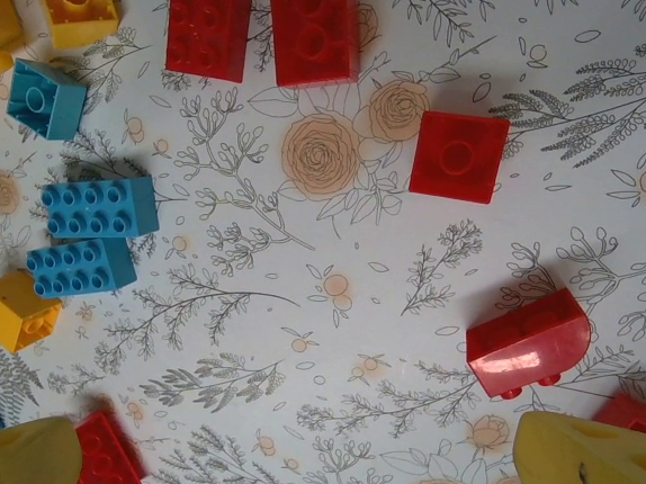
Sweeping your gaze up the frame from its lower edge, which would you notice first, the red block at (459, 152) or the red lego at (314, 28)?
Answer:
The red block.
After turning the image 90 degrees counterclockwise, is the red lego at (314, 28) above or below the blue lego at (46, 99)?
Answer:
Above.
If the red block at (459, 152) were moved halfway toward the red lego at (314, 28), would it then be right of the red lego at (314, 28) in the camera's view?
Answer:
Yes.
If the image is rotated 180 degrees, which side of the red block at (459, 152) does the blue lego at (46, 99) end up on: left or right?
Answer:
Right.
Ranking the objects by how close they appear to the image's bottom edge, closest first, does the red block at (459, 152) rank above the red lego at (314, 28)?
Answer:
Yes.
